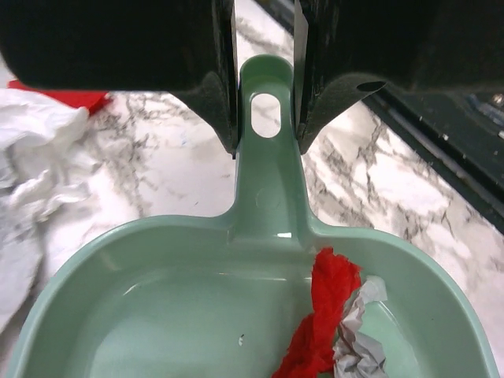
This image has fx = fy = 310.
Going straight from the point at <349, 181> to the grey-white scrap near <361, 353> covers 13.1 centimeters.
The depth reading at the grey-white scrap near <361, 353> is 9.8 centimeters.
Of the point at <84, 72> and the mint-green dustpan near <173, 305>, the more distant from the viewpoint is the mint-green dustpan near <173, 305>.
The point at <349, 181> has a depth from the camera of 21.2 centimeters.
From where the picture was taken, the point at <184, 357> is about 10.8 centimeters away.
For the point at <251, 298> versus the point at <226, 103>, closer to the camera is the point at <226, 103>.
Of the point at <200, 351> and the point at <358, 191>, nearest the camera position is the point at <200, 351>.
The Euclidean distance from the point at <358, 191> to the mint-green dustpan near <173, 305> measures 14.3 centimeters.
